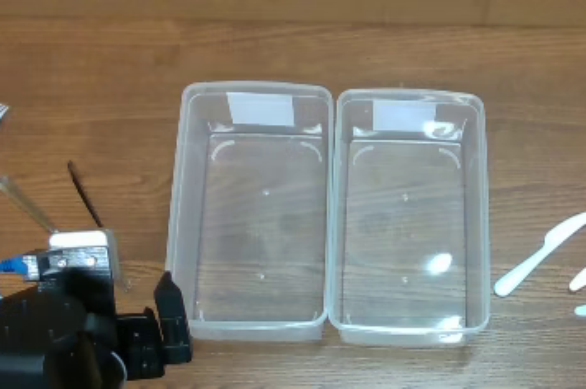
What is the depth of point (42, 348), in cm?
44.5
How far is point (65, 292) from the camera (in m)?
0.49
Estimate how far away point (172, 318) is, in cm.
60.9
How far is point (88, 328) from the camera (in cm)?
48.0
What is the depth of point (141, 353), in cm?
60.0
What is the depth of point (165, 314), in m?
0.61
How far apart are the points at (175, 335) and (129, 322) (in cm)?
4.7
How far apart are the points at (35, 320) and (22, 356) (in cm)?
3.3
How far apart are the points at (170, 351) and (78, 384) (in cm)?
14.6
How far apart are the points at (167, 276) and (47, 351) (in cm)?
21.4
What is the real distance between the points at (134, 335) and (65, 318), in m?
0.12
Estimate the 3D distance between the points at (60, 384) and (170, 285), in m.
0.16
